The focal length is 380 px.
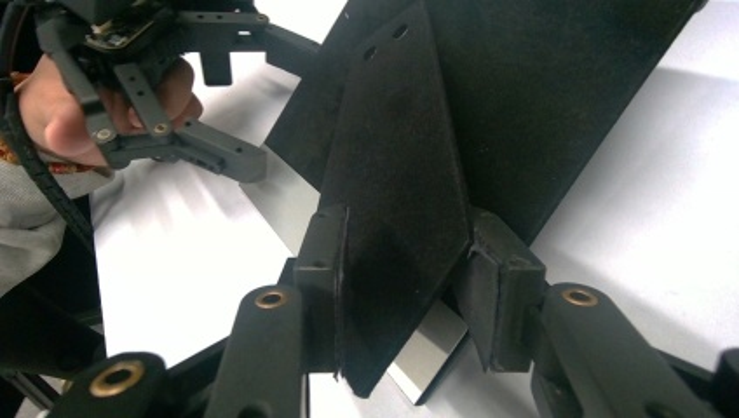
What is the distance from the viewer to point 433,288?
7.9 centimetres

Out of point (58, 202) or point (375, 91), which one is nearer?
point (375, 91)

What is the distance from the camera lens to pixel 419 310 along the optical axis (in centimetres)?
8.1

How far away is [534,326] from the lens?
6.3 centimetres

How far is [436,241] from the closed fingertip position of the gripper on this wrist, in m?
0.030

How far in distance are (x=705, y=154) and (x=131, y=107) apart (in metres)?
0.226

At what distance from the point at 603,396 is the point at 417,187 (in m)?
0.058

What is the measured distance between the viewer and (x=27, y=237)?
0.272 metres

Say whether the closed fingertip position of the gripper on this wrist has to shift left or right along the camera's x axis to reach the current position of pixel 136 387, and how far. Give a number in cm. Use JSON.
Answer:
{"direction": "left", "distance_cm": 4.0}

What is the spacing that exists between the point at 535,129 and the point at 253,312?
0.251 feet

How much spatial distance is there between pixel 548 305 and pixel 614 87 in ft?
0.172

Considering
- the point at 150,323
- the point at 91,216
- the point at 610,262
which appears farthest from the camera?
the point at 91,216

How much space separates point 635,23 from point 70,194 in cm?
35.6

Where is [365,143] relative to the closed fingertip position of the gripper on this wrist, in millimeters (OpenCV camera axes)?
(-10, -27, 8)

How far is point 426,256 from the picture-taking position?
8.3cm

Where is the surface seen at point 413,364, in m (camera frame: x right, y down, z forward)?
(0.014, 0.049, 0.120)

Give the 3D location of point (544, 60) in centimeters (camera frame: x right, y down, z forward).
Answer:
(4.4, -3.7, 9.4)

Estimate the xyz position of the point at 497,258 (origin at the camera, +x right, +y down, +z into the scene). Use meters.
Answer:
(0.023, 0.009, 0.067)

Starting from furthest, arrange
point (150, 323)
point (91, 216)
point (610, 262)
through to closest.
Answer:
point (91, 216) → point (150, 323) → point (610, 262)

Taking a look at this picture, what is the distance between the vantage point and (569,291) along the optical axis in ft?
0.210

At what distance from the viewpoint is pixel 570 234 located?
0.118m

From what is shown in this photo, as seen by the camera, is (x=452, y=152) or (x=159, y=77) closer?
(x=452, y=152)

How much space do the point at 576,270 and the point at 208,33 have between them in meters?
0.218

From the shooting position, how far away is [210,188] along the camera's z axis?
239 mm

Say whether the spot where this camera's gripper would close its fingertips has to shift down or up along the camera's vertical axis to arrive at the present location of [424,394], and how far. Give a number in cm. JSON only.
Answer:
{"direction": "down", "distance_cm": 5.0}

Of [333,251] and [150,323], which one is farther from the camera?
[150,323]

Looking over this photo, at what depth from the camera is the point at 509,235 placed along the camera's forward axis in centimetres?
7.6
